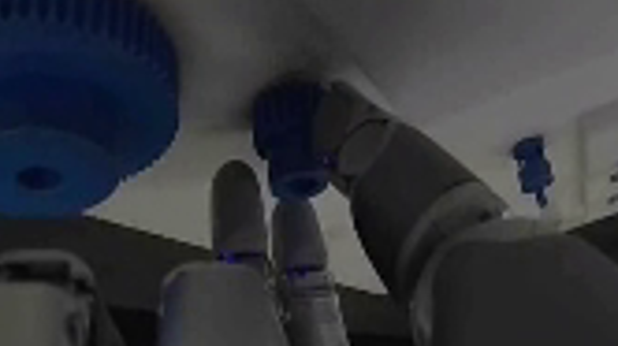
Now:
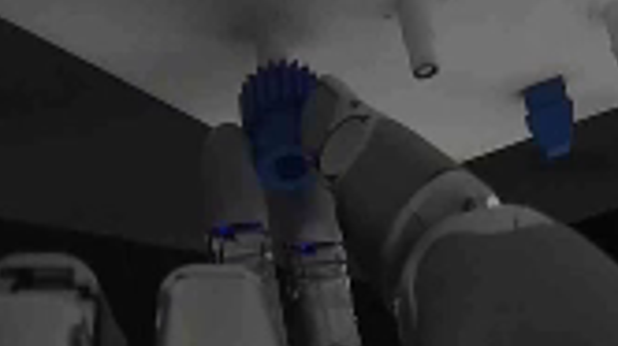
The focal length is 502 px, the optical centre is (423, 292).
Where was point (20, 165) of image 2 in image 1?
[154, 290]
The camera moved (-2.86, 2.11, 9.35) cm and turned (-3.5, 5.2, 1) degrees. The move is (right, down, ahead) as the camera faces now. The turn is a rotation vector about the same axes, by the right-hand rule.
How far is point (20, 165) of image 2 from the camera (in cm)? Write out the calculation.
In image 1: (154, 290)
Lens distortion: too large to triangulate
Depth by eye ≈ 13.2 cm
